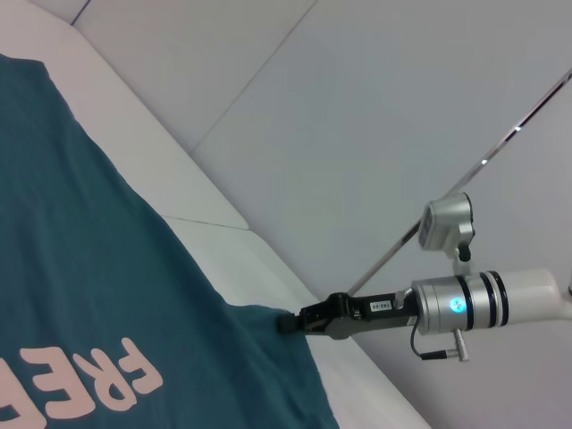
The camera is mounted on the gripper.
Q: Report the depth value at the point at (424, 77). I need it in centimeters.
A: Roughly 81 cm from the viewpoint.
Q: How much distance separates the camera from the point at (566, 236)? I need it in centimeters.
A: The camera is 73 cm from the point at (566, 236).
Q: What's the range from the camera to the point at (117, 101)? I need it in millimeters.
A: Roughly 897 mm.
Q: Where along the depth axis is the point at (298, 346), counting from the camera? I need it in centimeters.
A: Close to 61 cm.
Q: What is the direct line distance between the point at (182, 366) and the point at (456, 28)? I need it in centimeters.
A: Straight line: 63 cm.
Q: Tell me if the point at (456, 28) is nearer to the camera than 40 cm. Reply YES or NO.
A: NO
